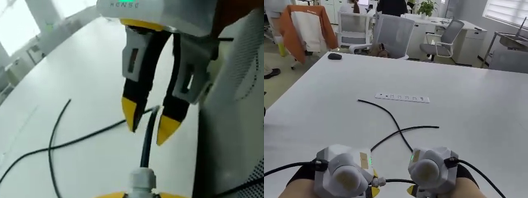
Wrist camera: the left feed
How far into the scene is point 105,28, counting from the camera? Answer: 113.2 centimetres
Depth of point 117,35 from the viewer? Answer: 86.2 centimetres
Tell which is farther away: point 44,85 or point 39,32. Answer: point 39,32
